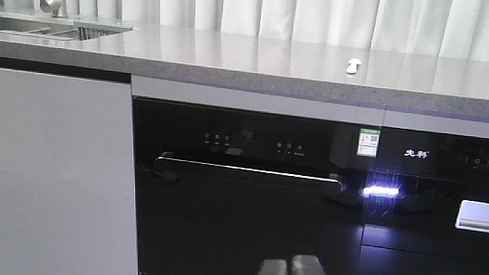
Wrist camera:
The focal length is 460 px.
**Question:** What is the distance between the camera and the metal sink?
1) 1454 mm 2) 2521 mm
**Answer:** 1

